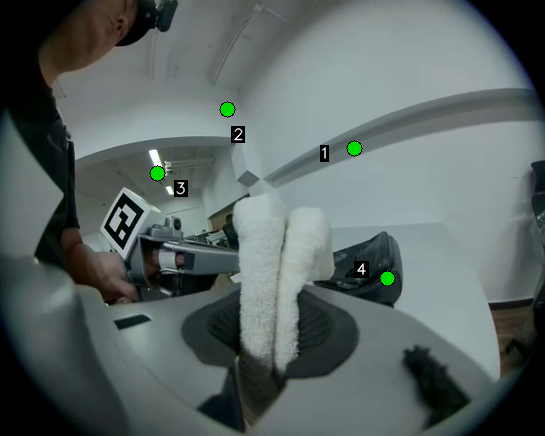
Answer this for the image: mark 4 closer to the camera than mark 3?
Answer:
Yes
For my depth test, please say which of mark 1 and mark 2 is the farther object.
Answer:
Mark 2
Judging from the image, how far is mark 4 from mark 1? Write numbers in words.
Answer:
One hundred one centimetres
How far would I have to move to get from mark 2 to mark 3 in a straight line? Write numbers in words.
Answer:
Two hundred eighty-nine centimetres
